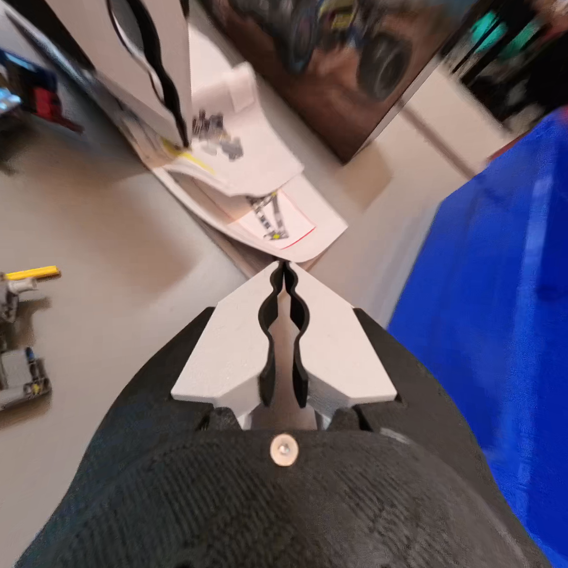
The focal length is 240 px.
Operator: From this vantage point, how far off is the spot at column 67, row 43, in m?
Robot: 0.106 m
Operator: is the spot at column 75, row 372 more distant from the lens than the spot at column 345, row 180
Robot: No
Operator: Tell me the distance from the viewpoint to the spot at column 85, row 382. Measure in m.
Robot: 0.126 m
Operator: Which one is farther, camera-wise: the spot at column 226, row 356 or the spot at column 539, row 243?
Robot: The spot at column 539, row 243
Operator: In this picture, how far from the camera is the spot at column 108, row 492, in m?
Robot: 0.044 m
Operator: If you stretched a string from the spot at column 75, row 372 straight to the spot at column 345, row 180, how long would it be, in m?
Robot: 0.254 m
